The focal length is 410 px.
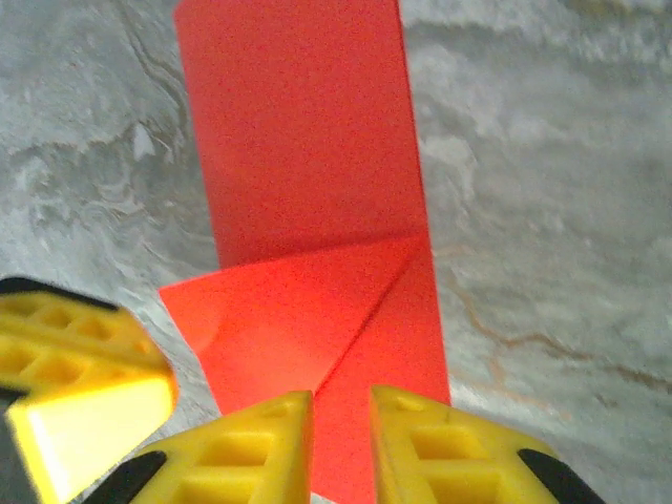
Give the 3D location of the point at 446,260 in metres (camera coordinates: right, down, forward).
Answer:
(0.029, 0.002, 0.111)

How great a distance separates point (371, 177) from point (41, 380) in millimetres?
105

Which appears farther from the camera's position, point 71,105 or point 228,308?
point 71,105

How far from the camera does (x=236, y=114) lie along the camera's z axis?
0.16 m

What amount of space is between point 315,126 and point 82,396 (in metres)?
0.10

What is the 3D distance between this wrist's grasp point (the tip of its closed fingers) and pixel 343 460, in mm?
68

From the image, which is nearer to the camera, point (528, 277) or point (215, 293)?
point (528, 277)

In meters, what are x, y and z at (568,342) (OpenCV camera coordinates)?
(0.053, 0.021, 0.094)

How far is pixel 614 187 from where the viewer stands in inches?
3.30

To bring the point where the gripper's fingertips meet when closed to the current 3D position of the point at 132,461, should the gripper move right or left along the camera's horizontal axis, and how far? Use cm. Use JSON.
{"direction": "left", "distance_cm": 3.2}

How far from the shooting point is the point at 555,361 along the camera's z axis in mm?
96

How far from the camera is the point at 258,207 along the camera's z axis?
156 mm

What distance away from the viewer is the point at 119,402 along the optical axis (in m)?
0.11

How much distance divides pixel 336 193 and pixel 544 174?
0.06 metres

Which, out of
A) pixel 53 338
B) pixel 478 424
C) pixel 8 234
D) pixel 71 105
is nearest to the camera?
pixel 478 424

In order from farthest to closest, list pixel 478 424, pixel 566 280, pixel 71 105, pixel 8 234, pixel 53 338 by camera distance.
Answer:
pixel 8 234, pixel 71 105, pixel 53 338, pixel 566 280, pixel 478 424

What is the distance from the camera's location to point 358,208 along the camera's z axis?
12.6 centimetres

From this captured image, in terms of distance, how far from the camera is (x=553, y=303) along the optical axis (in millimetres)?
95

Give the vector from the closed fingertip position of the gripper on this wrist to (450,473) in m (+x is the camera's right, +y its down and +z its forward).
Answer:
(0.015, -0.004, -0.035)

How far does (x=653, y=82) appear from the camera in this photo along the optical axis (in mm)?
77

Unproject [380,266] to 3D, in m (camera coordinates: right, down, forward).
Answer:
(0.013, 0.004, 0.124)

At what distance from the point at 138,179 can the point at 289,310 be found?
0.12 metres

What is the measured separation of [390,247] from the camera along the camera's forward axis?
0.12 m

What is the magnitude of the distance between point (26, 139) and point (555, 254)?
0.39 metres

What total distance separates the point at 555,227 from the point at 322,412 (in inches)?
4.06

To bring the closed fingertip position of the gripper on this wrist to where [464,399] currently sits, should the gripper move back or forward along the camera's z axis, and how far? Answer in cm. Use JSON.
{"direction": "forward", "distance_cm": 2.0}

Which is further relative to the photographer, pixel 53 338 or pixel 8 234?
pixel 8 234
